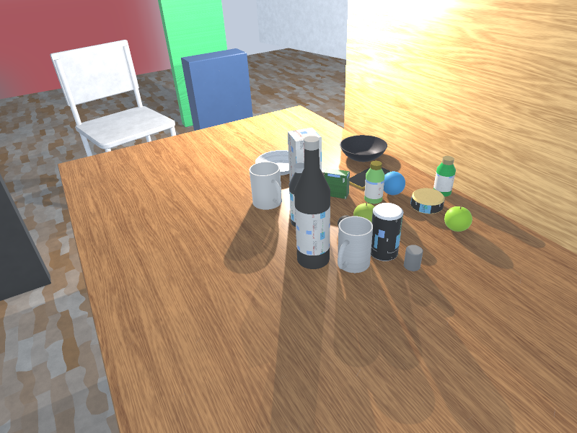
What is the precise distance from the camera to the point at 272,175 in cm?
110.6

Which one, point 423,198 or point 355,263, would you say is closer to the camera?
point 355,263

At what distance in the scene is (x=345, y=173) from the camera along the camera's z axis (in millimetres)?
1155

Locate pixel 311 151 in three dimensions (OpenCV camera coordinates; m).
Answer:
(0.044, -0.125, 0.808)

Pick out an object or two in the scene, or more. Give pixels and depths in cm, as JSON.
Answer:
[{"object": "ball", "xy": [394, 183], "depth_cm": 114.9}, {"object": "mug", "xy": [354, 244], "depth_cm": 88.5}, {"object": "box", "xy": [337, 182], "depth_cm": 116.6}, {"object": "can", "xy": [386, 231], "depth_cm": 90.6}]

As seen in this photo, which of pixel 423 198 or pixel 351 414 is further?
pixel 423 198

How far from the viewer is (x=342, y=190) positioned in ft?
3.851

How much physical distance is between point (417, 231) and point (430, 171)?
0.657 meters

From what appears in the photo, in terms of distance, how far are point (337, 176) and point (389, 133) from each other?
71.9 cm

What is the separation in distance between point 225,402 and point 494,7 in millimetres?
1251

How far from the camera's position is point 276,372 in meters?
0.729

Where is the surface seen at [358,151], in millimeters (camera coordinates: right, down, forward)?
(238, -221, 1424)

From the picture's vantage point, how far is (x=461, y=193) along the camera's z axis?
1.182 meters

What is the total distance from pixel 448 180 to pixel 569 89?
379 millimetres

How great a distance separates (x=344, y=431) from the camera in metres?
0.637

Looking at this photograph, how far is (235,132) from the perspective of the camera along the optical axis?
1624 millimetres

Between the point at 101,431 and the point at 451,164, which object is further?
the point at 101,431

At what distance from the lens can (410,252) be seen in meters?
0.906
